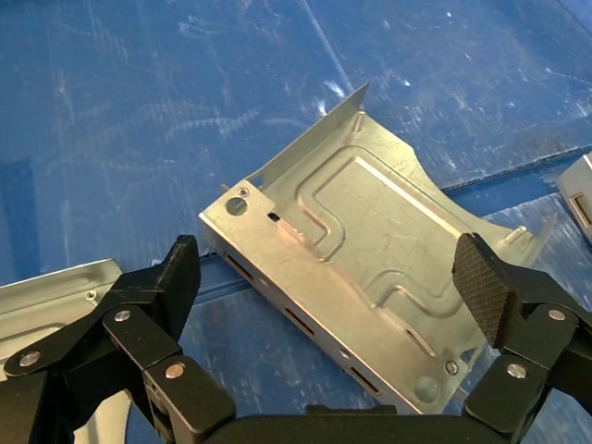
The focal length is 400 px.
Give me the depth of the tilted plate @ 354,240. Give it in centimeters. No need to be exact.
About 18 cm

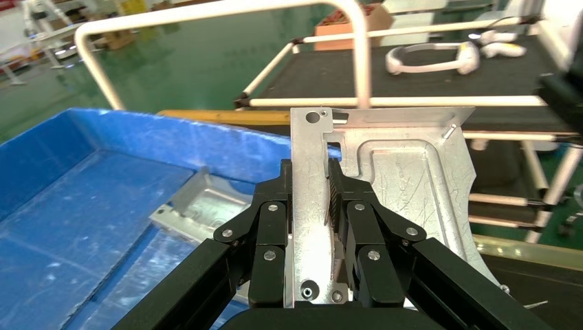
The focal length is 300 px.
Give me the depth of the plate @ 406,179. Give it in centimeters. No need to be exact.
About 19 cm

